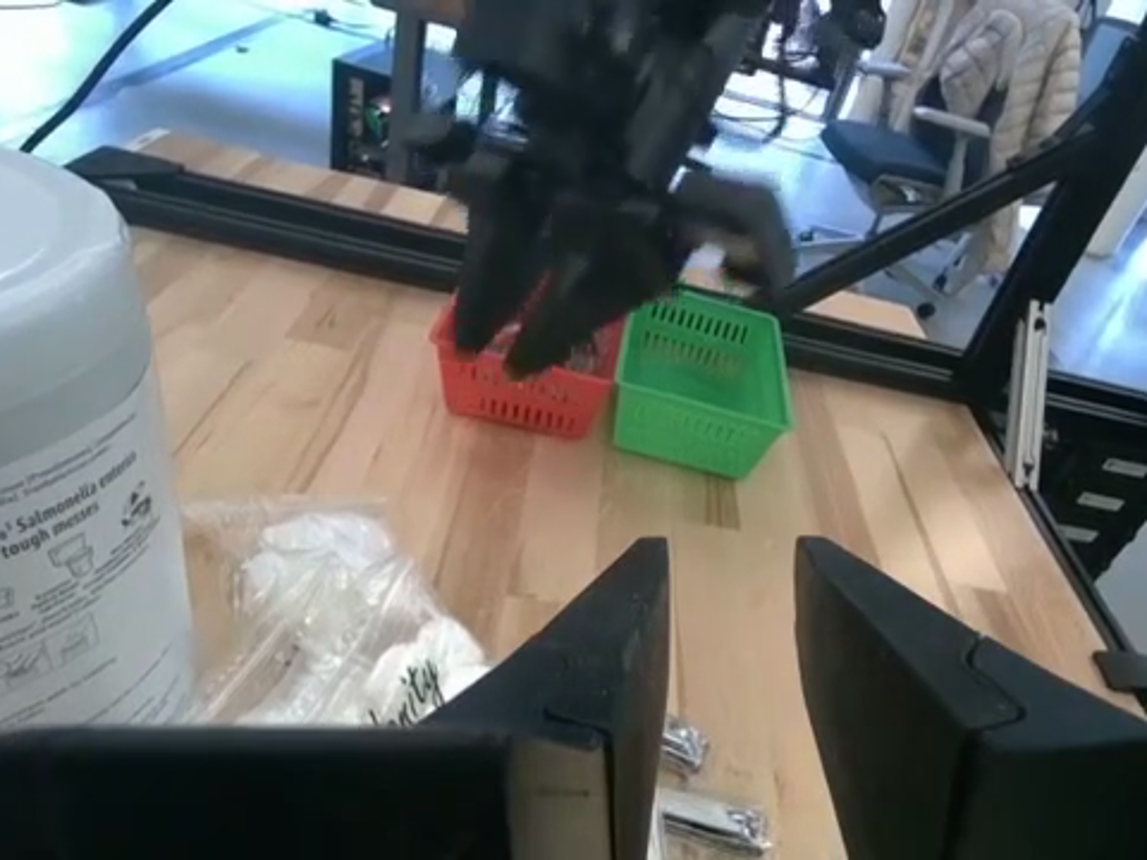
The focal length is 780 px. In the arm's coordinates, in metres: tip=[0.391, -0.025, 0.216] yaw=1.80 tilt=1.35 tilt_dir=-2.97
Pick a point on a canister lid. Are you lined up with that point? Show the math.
Canister lid: at (22, 295)
Where the gripper would land, going straight down: below the image
Gap right in the image ≈ -0.132 m
Gap up in the image ≈ 0.051 m
Image right, in the arm's axes = (cos(yaw), sin(yaw)) = (cos(1.80), sin(1.80)) = (-0.227, 0.974)
Image up, in the arm's axes = (-sin(yaw), cos(yaw)) = (-0.974, -0.227)
Move = gap right * image right + gap up * image up = -0.132 * (-0.227, 0.974) + 0.051 * (-0.974, -0.227) = (-0.020, -0.140) m
Target = tip + move = (0.391, -0.025) + (-0.020, -0.140) = (0.371, -0.165) m
Length of the move = sqrt((-0.020)^2 + (-0.140)^2) = 0.141 m
Lined up (within 0.02 m)? 0.141 >= 0.02, so no
